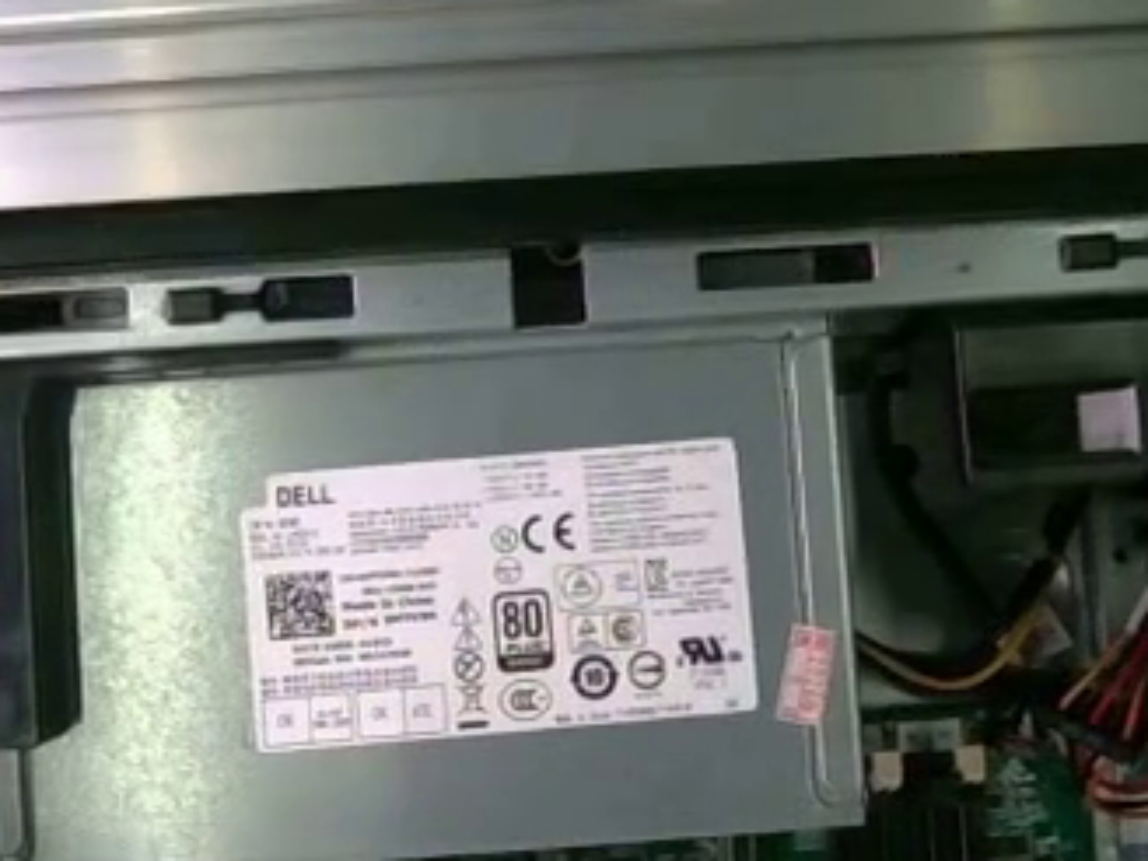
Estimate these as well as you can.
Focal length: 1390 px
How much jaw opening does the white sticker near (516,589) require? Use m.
0.042 m
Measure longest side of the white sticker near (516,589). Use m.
0.077 m
